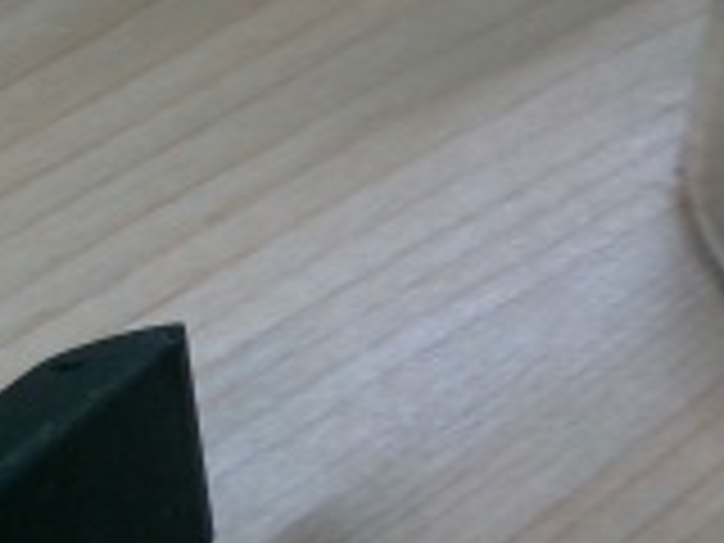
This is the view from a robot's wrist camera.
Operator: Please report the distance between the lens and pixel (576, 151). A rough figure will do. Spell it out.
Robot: three inches
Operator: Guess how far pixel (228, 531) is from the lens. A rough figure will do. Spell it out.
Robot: three inches
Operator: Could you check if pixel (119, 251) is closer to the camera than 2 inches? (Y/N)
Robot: N
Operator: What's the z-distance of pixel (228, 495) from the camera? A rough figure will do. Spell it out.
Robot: three inches
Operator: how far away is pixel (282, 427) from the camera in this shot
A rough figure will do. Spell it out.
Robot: three inches
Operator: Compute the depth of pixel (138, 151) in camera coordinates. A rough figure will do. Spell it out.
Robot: three inches
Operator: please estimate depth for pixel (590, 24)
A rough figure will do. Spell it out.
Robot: three inches
